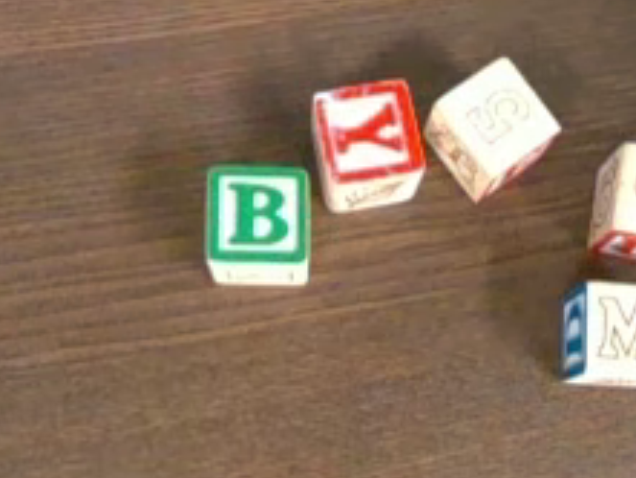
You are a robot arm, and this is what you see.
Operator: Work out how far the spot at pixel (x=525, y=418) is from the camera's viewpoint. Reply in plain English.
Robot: The estimated depth of the spot at pixel (x=525, y=418) from the camera is 306 mm.
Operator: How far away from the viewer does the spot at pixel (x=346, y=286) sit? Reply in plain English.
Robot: The depth of the spot at pixel (x=346, y=286) is 317 mm.
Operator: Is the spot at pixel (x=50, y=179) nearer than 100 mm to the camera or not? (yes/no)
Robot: No.
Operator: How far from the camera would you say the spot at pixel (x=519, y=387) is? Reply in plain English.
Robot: The distance between the lens and the spot at pixel (x=519, y=387) is 308 mm.
